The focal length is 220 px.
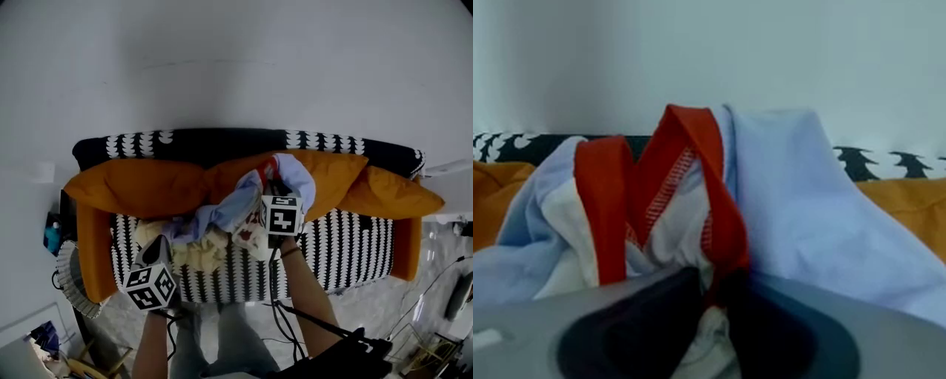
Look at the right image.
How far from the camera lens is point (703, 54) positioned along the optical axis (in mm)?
178

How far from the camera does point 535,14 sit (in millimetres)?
172

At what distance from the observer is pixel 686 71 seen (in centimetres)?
19.2

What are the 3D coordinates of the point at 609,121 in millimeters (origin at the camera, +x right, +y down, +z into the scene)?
(-120, -79, 248)

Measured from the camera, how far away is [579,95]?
0.23m

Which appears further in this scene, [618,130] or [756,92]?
[618,130]

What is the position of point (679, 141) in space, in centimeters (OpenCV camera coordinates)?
(-1.3, -2.1, 9.7)

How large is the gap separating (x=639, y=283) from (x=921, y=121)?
270mm

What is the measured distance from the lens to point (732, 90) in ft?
0.64

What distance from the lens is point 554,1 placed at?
0.532ft

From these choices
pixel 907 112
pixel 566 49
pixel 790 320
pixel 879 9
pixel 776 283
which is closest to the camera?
pixel 790 320

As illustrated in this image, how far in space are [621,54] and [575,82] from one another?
76 millimetres

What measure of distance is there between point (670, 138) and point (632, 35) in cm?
15.6

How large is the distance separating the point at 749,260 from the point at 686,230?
0.03 m

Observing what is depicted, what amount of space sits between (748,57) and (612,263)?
0.598ft

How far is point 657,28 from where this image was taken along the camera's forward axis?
170 millimetres

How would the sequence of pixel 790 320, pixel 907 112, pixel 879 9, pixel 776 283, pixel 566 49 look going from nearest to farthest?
pixel 790 320 < pixel 776 283 < pixel 879 9 < pixel 907 112 < pixel 566 49

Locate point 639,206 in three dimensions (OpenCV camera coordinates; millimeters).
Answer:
(-32, 8, 100)

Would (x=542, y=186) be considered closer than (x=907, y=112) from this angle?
Yes

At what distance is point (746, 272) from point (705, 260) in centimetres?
2.0

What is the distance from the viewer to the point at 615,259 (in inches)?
3.52

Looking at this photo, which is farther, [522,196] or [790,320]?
[522,196]

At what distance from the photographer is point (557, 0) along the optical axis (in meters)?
0.16
